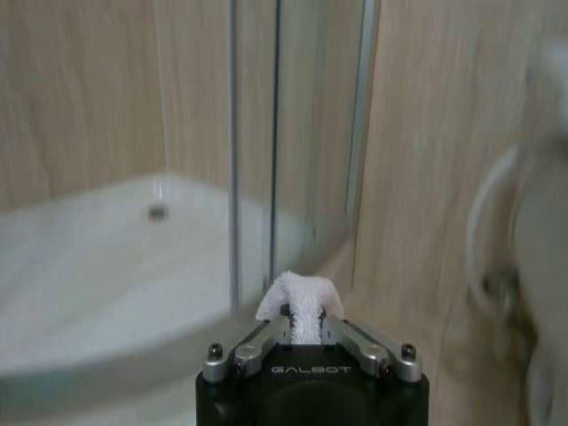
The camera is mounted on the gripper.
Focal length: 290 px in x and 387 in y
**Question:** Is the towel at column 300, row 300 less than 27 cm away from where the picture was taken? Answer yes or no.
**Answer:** Yes

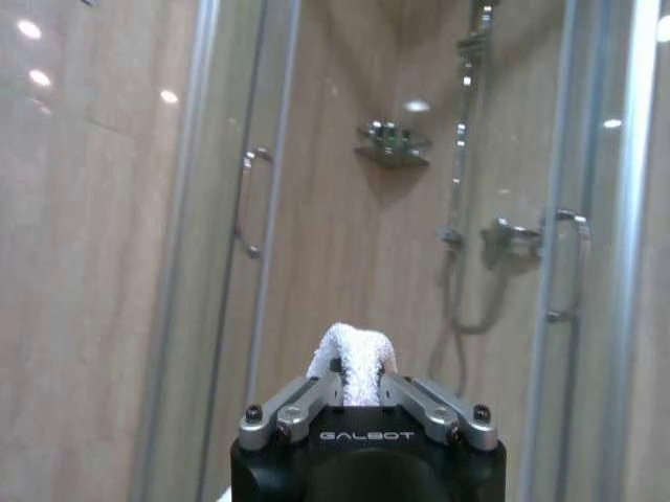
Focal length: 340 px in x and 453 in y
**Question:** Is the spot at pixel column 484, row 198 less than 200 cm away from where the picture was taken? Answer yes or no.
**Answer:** Yes

